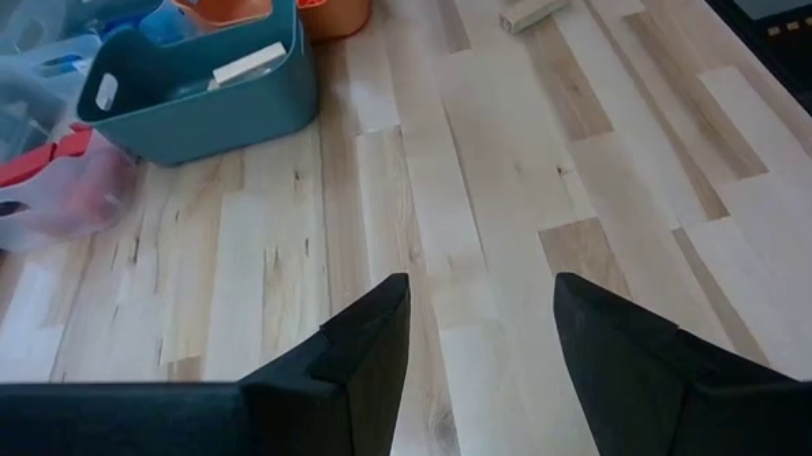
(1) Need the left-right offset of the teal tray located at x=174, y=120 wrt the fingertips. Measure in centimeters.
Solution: Left: 24.5 centimeters.
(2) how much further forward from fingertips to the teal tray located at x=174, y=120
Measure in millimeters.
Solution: Roughly 292 millimeters.
